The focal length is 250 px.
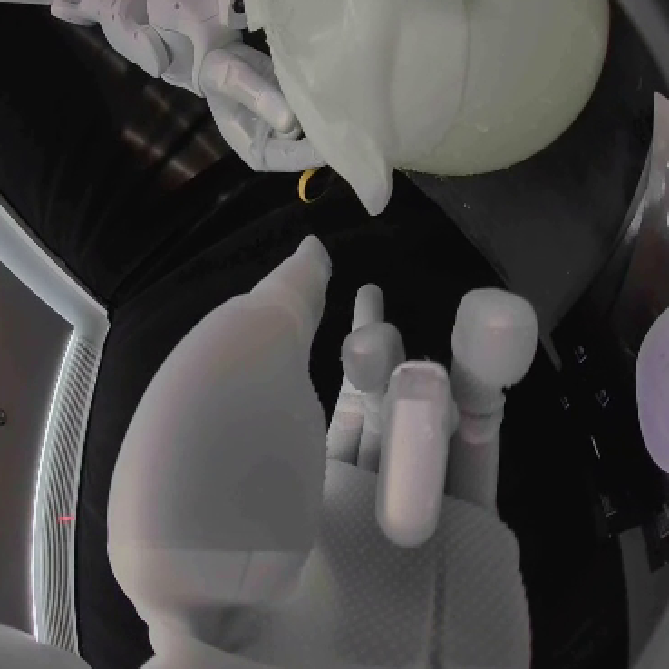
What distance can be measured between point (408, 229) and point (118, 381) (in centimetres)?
127.5

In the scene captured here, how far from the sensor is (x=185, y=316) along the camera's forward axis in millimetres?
844

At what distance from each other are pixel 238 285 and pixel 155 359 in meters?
0.429

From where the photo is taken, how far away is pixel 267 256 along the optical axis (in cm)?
83.0

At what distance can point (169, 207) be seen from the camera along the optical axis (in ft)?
3.005

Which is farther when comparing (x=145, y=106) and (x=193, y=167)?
(x=193, y=167)

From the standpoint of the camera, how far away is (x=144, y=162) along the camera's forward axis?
0.748 meters

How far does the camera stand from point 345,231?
0.768 metres

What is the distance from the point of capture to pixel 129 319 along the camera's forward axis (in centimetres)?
100.2

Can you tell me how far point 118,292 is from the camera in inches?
42.73

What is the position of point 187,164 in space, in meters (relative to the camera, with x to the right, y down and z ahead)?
(-0.596, -0.585, 0.831)

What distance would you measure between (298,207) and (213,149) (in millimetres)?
420

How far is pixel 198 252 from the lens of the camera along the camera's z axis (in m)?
0.994

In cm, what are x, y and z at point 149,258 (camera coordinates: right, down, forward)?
(-94.1, -33.0, 102.9)

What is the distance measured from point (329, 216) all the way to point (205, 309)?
20.26 inches

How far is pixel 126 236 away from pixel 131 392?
0.634 m

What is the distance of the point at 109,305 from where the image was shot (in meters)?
1.102

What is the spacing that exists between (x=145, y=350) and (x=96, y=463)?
1.568 ft

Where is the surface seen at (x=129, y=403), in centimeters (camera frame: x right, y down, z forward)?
(-82.4, 21.9, 76.7)
